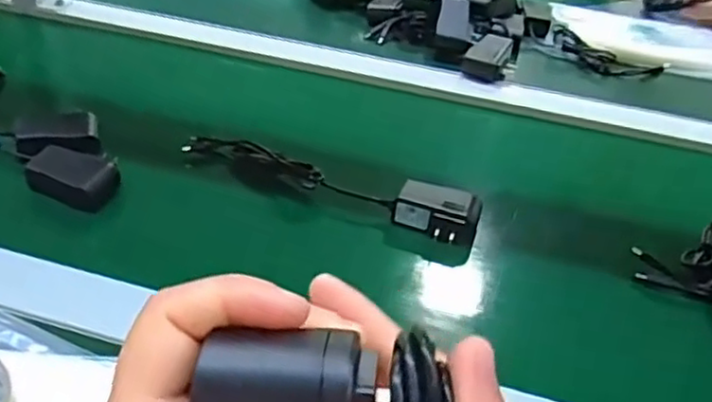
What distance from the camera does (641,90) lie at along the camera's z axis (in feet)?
2.840

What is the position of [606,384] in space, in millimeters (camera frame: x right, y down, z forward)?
(270, 198, 752)

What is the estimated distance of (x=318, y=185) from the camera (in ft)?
2.046

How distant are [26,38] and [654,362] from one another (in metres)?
0.912

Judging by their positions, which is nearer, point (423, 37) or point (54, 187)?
point (54, 187)

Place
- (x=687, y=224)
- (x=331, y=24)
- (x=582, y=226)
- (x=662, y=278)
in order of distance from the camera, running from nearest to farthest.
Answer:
(x=662, y=278), (x=687, y=224), (x=582, y=226), (x=331, y=24)

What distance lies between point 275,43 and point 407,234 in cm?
38.7

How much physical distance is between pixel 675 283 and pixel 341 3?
0.592 meters

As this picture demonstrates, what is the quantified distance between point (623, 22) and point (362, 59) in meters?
0.425

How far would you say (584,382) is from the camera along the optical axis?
30.28 inches

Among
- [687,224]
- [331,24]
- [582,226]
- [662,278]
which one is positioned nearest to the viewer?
[662,278]

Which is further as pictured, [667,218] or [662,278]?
[667,218]

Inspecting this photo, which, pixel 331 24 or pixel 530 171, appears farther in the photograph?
pixel 331 24

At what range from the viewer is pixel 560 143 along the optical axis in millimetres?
829

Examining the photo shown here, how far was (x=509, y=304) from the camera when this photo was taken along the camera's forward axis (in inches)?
33.51

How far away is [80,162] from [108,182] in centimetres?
3.9

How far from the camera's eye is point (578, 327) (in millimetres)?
789

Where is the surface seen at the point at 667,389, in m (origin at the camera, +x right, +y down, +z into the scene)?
(0.316, 0.191, 0.710)

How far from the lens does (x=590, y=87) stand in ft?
2.894

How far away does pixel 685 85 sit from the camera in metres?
0.859

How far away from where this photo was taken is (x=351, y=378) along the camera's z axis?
16.6 cm

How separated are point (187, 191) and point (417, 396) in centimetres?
50.7

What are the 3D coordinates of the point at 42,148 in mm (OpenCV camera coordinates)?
(-286, -48, 612)
